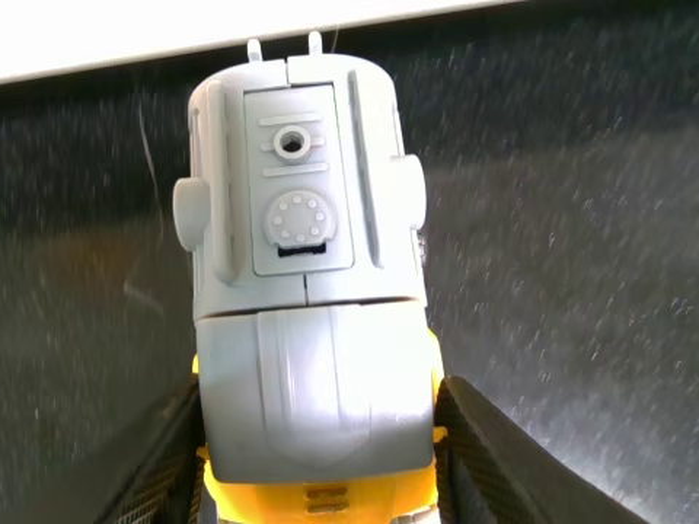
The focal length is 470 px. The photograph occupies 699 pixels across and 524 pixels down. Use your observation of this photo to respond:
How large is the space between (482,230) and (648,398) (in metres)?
0.105

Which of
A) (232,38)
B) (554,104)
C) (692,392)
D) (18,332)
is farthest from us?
(554,104)

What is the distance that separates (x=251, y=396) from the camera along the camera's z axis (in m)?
0.080

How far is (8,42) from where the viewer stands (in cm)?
15.4

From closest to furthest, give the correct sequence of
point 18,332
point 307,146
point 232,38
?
point 307,146, point 232,38, point 18,332

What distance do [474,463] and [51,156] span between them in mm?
259

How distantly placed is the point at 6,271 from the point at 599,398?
0.957 ft

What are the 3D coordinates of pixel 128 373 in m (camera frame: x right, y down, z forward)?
(-0.104, 0.052, 0.211)

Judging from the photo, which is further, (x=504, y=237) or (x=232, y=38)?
(x=504, y=237)

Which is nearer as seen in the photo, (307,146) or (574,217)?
(307,146)

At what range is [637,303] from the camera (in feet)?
0.799

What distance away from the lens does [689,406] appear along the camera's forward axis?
0.757ft

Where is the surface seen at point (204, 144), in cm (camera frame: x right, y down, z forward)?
(-2.8, -2.3, 9.0)

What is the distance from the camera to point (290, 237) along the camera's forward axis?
82 mm

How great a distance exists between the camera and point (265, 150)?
87mm

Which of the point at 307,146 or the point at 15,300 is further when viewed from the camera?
the point at 15,300

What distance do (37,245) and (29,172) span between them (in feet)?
0.141

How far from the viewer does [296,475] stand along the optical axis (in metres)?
0.080

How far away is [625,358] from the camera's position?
23.5cm

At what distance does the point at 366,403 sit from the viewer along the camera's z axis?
81mm

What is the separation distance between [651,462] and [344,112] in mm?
219

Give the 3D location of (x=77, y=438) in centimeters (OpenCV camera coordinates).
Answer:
(-12.4, 8.1, 20.0)

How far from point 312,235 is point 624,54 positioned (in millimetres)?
283
